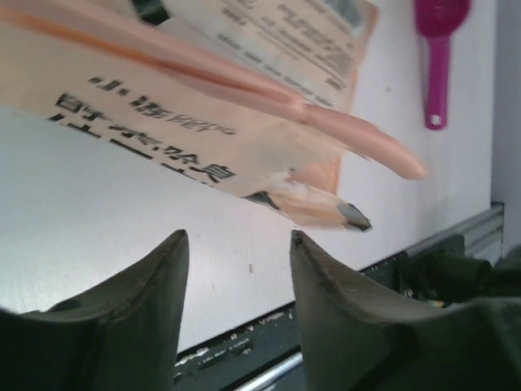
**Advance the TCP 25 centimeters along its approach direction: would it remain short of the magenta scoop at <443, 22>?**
Yep.

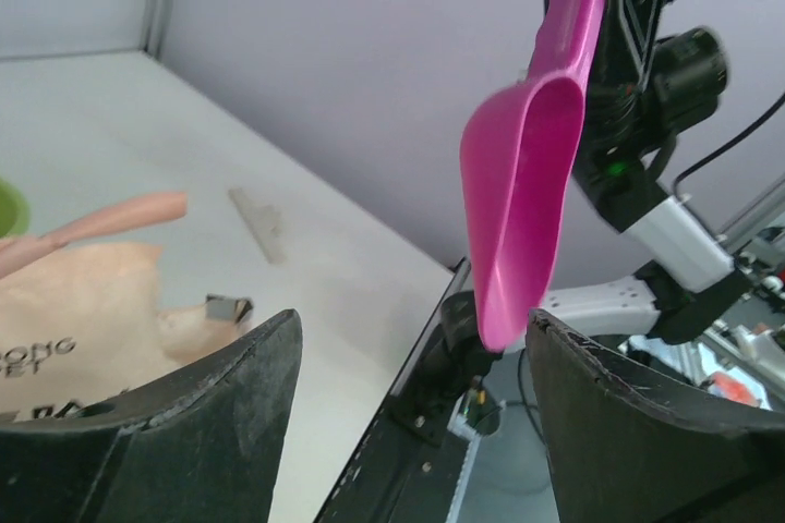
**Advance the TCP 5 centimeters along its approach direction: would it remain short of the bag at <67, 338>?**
Nope.

